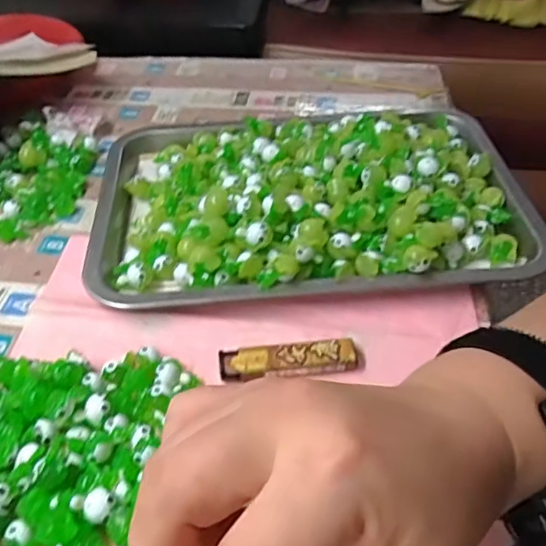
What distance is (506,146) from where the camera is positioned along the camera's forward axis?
3.706 feet

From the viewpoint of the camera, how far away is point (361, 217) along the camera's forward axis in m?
0.39

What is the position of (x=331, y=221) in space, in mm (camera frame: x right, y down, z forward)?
(40, -35, 396)

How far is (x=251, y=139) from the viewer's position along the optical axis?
1.562ft

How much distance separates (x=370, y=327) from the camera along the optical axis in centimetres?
36.1

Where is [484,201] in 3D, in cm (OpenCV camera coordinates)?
(15.2, -5.2, 42.0)

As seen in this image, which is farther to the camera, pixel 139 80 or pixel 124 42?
pixel 124 42

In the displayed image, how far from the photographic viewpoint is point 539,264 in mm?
367

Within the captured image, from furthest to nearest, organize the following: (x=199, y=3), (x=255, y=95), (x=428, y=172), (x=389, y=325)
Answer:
(x=199, y=3), (x=255, y=95), (x=428, y=172), (x=389, y=325)

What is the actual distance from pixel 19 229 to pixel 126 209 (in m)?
0.08

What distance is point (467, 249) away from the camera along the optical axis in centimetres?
39.2

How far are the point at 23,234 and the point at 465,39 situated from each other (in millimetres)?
890

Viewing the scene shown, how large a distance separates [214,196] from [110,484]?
0.20 metres

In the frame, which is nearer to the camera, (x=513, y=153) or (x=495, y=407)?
(x=495, y=407)

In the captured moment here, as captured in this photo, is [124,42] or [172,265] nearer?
[172,265]

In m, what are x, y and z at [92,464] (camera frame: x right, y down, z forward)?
(-0.090, 0.095, 0.282)

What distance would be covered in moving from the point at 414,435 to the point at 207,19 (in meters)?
1.08

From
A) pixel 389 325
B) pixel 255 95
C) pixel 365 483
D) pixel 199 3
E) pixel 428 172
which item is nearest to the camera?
pixel 365 483

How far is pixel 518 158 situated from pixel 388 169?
86.3 centimetres

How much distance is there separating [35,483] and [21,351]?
0.361 ft

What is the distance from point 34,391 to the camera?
303mm

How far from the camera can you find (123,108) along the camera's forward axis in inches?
21.88

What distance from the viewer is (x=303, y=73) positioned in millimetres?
590
